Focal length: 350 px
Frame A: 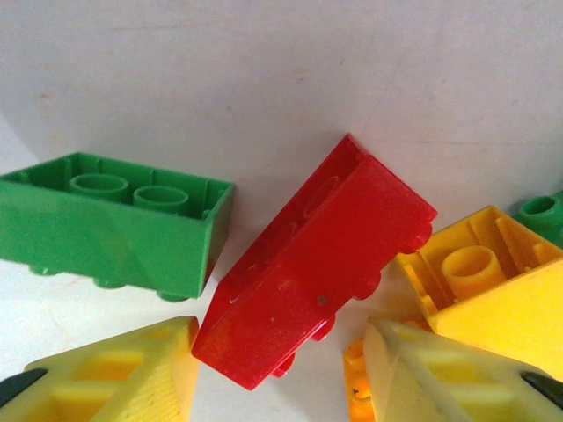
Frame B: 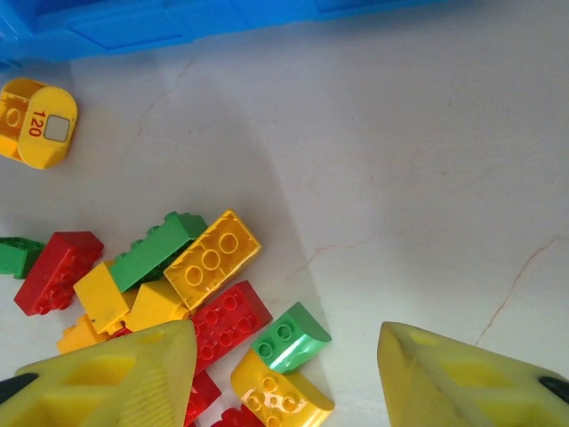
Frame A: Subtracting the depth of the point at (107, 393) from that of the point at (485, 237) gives 3.5 centimeters.
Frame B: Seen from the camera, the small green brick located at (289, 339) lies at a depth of 19.6 centimeters.
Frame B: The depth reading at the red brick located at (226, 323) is 21.9 centimeters.
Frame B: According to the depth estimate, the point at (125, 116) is 27.1 centimeters from the camera.
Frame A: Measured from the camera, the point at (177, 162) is 10.0 centimeters away.
